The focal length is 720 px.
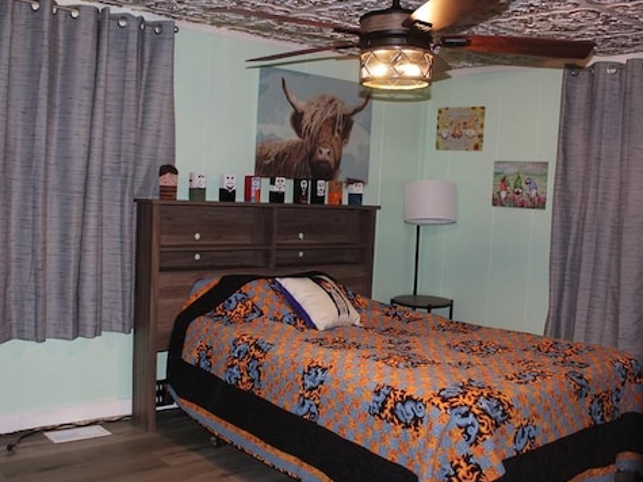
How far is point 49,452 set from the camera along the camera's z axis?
11.9ft

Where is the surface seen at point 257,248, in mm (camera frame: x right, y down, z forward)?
(-401, 47, 4530)

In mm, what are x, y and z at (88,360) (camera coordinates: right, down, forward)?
(-1342, 690, 4137)

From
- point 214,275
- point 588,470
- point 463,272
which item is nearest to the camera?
point 588,470

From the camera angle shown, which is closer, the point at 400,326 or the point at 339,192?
the point at 400,326

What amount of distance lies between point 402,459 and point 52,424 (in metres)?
2.28

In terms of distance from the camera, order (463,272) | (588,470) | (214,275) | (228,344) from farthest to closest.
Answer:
(463,272)
(214,275)
(228,344)
(588,470)

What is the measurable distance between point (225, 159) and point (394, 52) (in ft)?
6.80

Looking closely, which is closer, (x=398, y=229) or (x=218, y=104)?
(x=218, y=104)

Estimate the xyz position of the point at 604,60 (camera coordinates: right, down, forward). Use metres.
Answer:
(1.80, -1.15, 4.62)

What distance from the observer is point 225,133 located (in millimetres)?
4533

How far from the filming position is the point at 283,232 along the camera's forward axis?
15.3 ft

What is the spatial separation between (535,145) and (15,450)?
3748mm

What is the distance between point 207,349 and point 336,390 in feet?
3.38

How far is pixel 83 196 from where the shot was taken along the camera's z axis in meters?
3.89

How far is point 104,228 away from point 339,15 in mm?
1736

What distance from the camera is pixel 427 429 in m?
2.54

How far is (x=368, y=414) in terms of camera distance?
2764 mm

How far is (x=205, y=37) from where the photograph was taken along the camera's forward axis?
439 centimetres

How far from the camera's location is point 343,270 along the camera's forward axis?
4899 millimetres

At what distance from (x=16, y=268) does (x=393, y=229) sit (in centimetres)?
279

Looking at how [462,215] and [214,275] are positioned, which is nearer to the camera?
[214,275]

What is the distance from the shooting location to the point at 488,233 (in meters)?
5.30
